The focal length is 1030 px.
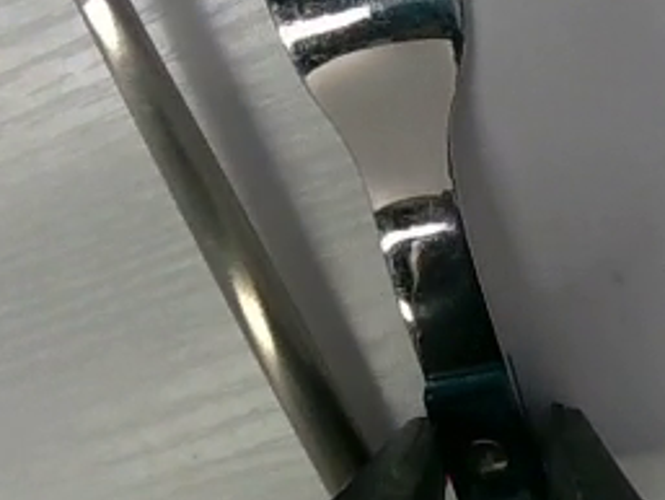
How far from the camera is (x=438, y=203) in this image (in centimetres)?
13.3

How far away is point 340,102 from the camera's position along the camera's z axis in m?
0.131

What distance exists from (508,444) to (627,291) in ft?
0.091

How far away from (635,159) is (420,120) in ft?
0.092

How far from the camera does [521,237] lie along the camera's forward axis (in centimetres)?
13.6

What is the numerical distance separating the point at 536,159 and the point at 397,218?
0.020m

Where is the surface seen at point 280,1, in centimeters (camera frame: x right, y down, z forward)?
(-0.6, -3.0, 12.8)

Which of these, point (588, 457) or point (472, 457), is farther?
point (472, 457)

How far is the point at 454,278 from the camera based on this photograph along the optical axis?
136 millimetres

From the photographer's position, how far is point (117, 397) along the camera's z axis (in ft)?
0.524

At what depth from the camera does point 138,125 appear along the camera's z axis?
0.459 ft

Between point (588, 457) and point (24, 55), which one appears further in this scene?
point (24, 55)

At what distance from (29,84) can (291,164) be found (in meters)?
0.035

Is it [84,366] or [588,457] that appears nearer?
[588,457]

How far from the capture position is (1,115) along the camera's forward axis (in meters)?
0.146

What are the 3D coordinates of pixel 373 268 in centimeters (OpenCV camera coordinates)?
(0.6, 0.3, 14.2)

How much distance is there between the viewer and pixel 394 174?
133 millimetres

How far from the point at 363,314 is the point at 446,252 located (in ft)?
0.056

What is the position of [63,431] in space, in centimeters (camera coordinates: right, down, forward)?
(-4.0, 2.8, 16.4)

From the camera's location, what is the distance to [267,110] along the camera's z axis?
137 millimetres

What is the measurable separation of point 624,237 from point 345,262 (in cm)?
3.8
